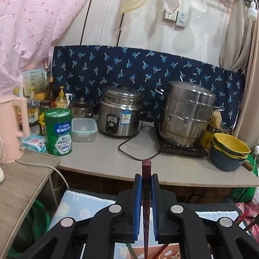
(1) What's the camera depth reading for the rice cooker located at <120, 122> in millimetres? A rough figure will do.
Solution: The depth is 835 mm.
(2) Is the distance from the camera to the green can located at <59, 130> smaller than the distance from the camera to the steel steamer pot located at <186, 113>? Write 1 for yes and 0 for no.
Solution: 1
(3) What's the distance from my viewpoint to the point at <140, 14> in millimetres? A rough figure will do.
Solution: 945 mm or so.
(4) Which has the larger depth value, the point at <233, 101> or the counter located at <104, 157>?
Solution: Probably the point at <233, 101>.
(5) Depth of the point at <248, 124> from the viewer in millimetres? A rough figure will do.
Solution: About 929 mm.
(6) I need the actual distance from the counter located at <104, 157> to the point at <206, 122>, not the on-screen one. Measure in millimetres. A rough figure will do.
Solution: 549 mm or so.
